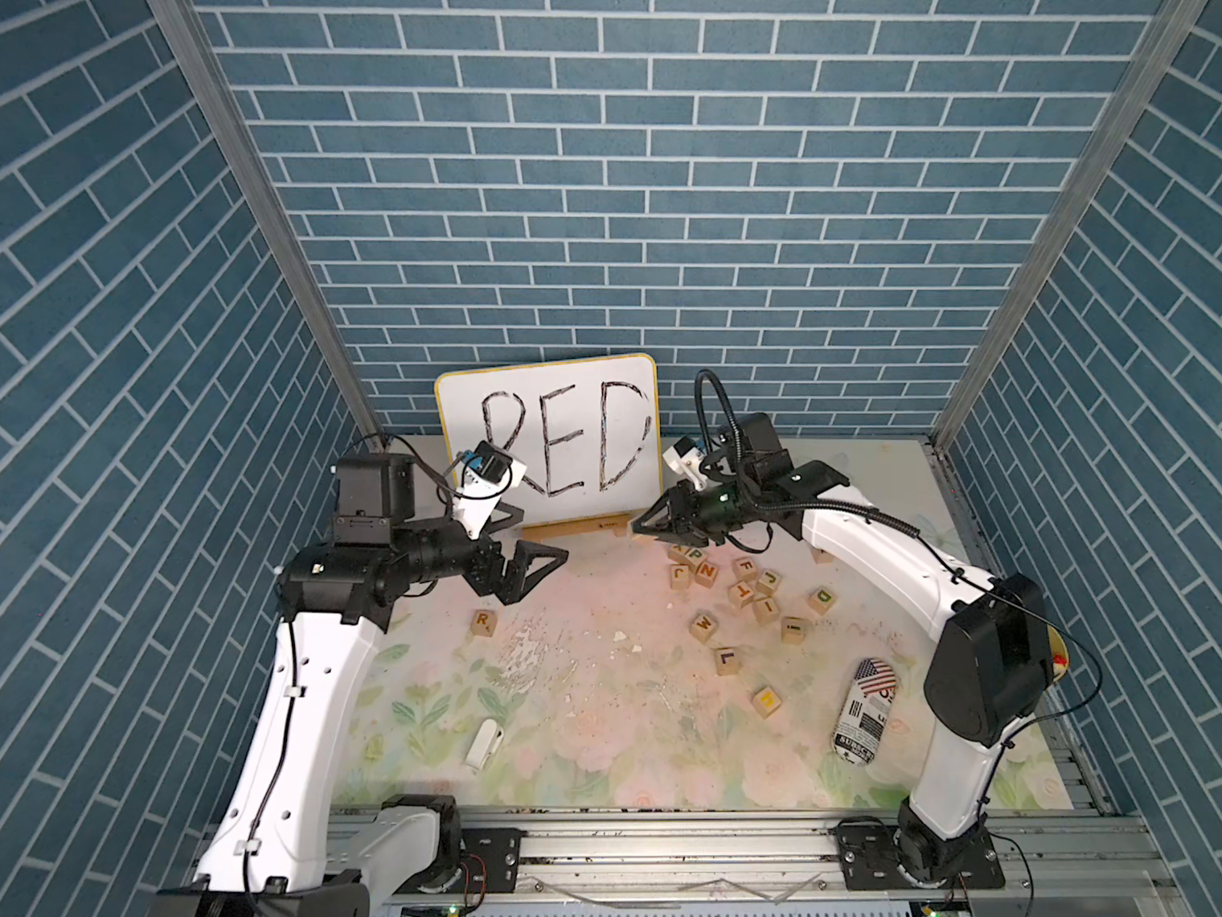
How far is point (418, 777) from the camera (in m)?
0.82
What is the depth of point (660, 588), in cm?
101.4
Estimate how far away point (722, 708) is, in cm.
88.2
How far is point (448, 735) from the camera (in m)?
0.85
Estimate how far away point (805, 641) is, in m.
0.94
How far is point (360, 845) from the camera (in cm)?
53.0
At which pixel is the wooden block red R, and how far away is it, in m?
(482, 622), 0.938 m
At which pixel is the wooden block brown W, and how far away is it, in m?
(703, 623), 0.938 m
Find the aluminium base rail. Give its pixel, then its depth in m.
(762, 874), 0.748 m
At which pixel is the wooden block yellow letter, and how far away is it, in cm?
(765, 701), 85.7 cm
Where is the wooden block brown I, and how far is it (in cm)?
(765, 609), 96.0 cm
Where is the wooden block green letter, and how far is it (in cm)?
(820, 600), 97.0 cm
